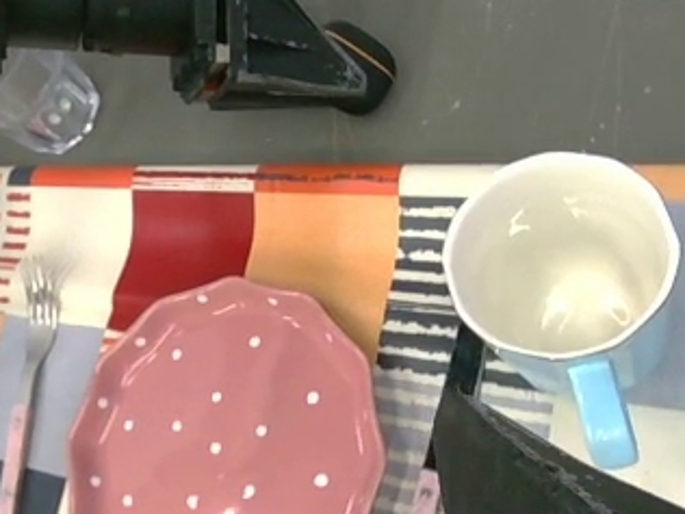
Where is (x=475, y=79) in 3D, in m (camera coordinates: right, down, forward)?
(0.074, -0.101, 0.503)

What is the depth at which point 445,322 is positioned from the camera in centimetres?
45.2

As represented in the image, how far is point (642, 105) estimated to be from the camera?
1.516 feet

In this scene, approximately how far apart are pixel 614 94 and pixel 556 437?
7.19 inches

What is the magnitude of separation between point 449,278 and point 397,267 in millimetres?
134

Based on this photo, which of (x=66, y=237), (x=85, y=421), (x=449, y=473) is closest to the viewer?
(x=449, y=473)

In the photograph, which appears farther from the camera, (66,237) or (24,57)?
(66,237)

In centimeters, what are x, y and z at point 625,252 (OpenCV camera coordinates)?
(12.1, -0.1, 38.9)

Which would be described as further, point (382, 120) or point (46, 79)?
point (46, 79)

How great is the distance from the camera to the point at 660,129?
0.454 meters

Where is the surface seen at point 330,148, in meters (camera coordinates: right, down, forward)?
(-0.008, -0.065, 0.522)

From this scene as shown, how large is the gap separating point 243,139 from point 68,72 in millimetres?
142

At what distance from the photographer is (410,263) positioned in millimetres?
473

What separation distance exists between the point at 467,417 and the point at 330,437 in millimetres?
317

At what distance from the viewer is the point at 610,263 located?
40.6 centimetres

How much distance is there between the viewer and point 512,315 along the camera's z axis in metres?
0.393

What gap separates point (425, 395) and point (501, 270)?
98 millimetres

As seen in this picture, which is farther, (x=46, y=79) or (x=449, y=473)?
(x=46, y=79)

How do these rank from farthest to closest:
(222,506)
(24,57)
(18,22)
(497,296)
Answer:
(24,57) > (222,506) > (18,22) > (497,296)

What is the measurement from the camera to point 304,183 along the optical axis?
19.75 inches

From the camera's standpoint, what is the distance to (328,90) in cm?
47.5

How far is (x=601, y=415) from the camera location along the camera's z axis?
1.028ft

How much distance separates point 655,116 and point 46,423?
1.295ft
